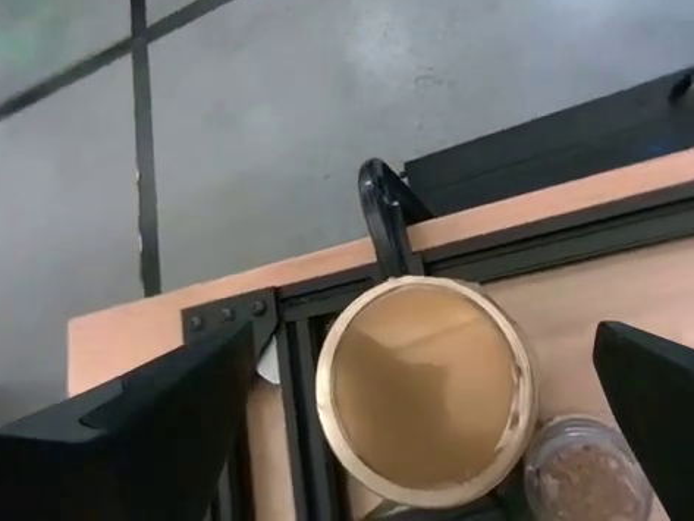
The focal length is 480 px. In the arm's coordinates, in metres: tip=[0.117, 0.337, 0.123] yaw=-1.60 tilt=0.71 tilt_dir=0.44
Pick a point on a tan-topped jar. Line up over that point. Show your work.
Tan-topped jar: at (426, 389)
Spot straight below the gripper: (437, 352)
Offset right in the image ~ -0.004 m
Offset up in the image ~ -0.010 m
Image right, in the arm's axes = (cos(yaw), sin(yaw)) = (cos(-1.60), sin(-1.60)) = (-0.029, -1.000)
Image up, in the arm's axes = (-sin(yaw), cos(yaw)) = (1.000, -0.029)
Move = offset right * image right + offset up * image up = -0.004 * (-0.029, -1.000) + (-0.010) * (1.000, -0.029) = (-0.010, 0.004) m
New position = tip + move = (0.117, 0.337) + (-0.010, 0.004) = (0.107, 0.341) m
Length of the move = sqrt((-0.010)**2 + 0.004**2) = 0.011 m
Lined up already (within 0.02 m)? 0.011 < 0.02, so yes
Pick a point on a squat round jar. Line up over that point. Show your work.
Squat round jar: at (589, 467)
Spot straight below the gripper: (437, 352)
Offset right in the image ~ 0.038 m
Offset up in the image ~ -0.035 m
Image right, in the arm's axes = (cos(yaw), sin(yaw)) = (cos(-1.60), sin(-1.60)) = (-0.029, -1.000)
Image up, in the arm's axes = (-sin(yaw), cos(yaw)) = (1.000, -0.029)
Move = offset right * image right + offset up * image up = 0.038 * (-0.029, -1.000) + (-0.035) * (1.000, -0.029) = (-0.036, -0.037) m
New position = tip + move = (0.117, 0.337) + (-0.036, -0.037) = (0.081, 0.300) m
Length of the move = sqrt((-0.036)**2 + (-0.037)**2) = 0.052 m
Lined up already (within 0.02 m)? 0.052 >= 0.02, so no
